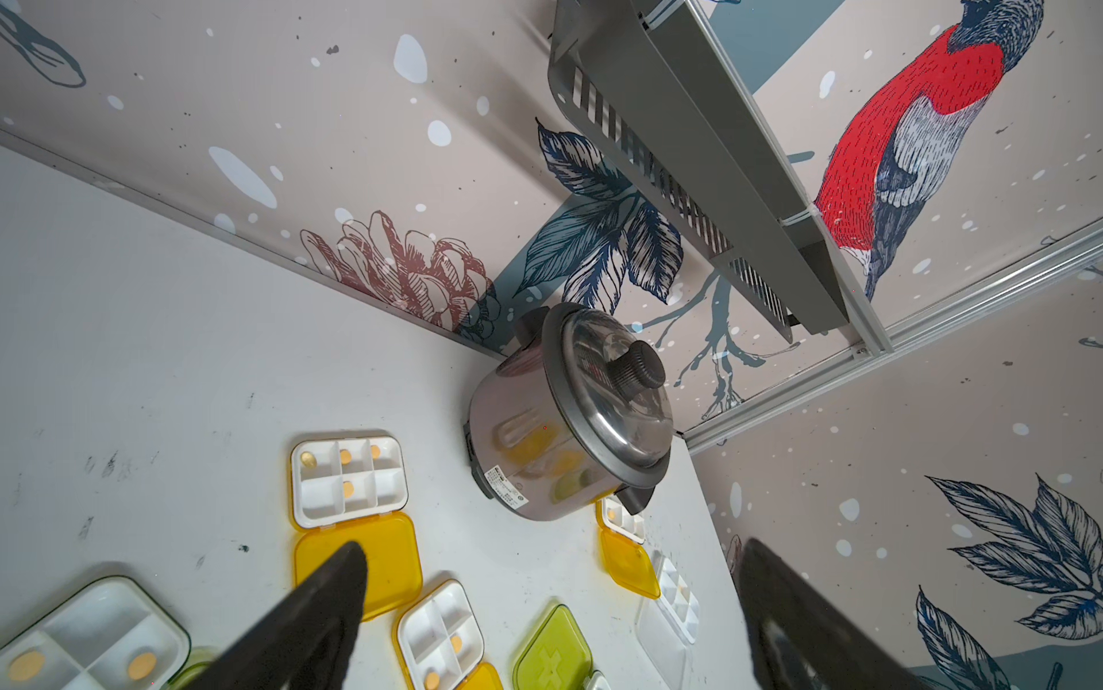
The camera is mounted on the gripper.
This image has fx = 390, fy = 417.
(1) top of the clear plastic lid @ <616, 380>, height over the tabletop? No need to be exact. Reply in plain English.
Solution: It reaches 9 inches.
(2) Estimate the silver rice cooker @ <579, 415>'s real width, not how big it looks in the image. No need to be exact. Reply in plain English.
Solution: I'd estimate 9 inches.
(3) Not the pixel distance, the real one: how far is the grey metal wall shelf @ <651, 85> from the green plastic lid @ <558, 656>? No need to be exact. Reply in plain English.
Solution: I get 19 inches.
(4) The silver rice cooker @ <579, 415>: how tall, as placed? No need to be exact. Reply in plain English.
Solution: It stands 9 inches high.
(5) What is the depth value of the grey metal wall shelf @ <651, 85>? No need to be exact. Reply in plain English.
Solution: I'd say 9 inches.
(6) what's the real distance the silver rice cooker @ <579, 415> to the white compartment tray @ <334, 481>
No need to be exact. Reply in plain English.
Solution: roughly 8 inches
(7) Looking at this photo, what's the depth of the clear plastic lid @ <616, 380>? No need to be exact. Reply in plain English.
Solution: Around 15 inches.
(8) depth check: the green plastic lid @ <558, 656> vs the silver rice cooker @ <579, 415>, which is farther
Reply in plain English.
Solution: The more distant is the green plastic lid.
